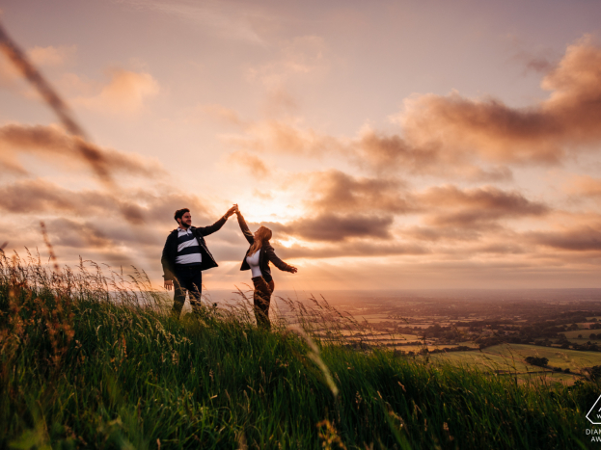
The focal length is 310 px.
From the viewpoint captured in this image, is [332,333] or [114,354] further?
[332,333]

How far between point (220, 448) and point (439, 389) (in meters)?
2.30

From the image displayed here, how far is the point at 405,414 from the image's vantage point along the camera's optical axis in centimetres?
293

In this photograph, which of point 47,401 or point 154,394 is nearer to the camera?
point 47,401

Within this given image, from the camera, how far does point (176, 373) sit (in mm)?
3135

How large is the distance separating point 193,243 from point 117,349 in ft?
16.2

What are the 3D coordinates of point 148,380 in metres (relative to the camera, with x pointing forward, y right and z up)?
(2.85, -1.45, -1.48)

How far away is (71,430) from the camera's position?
71.4 inches

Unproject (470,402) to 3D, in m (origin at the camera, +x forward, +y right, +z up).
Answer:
(2.99, 1.64, -1.73)

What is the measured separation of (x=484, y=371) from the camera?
373cm

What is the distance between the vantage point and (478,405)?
2992 mm

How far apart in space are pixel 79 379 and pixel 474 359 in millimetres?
4426

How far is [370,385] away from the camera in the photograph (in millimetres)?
3094

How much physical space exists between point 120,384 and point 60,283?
10.5 ft

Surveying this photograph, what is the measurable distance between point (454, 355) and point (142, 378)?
3.95 m

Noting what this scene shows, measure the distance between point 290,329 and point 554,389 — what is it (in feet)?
10.5

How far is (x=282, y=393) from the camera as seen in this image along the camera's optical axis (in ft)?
9.70

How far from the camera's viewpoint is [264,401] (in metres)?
2.87

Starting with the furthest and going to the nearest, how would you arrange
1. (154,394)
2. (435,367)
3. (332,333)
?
1. (332,333)
2. (435,367)
3. (154,394)

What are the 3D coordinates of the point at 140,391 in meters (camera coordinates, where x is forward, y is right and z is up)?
(2.68, -1.43, -1.49)

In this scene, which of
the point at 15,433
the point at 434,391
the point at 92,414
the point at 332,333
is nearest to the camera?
the point at 15,433

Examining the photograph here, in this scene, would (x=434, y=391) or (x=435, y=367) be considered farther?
(x=435, y=367)

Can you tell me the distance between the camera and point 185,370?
10.9 ft
